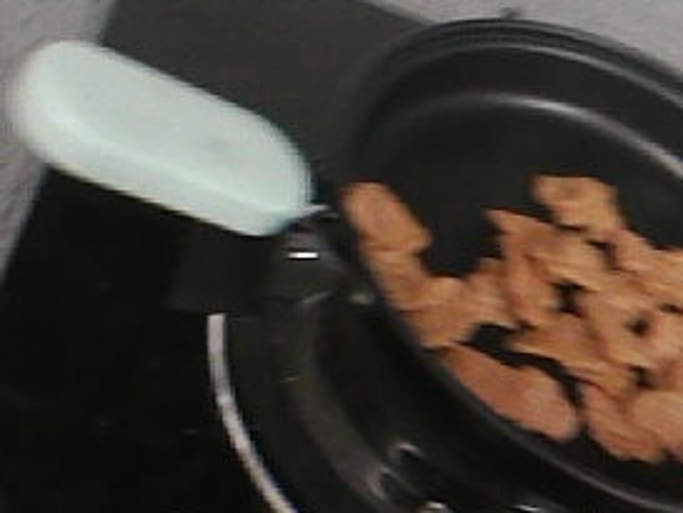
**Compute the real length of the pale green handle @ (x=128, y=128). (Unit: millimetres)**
About 68 mm, I think.

